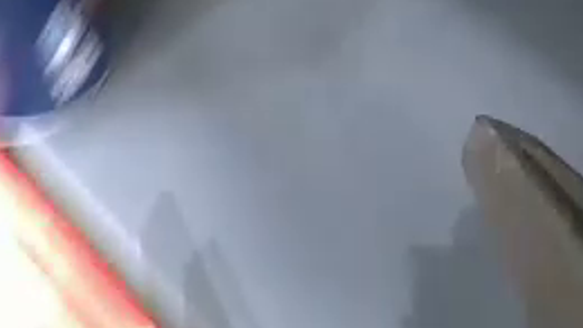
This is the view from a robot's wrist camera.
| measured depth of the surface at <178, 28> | 0.243 m |
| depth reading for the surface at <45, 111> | 0.222 m |
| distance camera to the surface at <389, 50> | 0.243 m |
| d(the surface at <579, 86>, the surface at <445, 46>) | 0.039 m |
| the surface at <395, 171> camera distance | 0.228 m |
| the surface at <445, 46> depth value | 0.245 m |
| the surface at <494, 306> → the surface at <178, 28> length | 0.126 m |
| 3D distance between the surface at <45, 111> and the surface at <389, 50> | 0.109 m |
